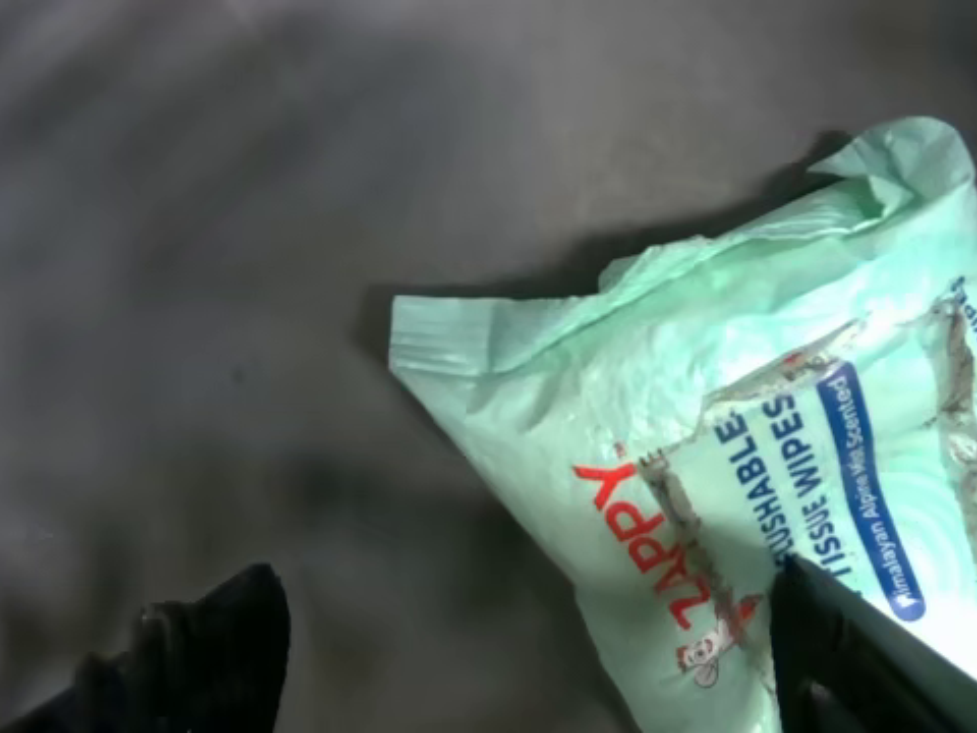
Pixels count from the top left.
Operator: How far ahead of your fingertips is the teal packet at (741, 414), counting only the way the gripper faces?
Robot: 0.6 cm
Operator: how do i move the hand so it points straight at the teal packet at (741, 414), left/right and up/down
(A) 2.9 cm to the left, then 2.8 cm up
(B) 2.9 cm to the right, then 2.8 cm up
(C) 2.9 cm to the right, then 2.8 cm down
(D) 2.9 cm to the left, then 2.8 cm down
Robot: B
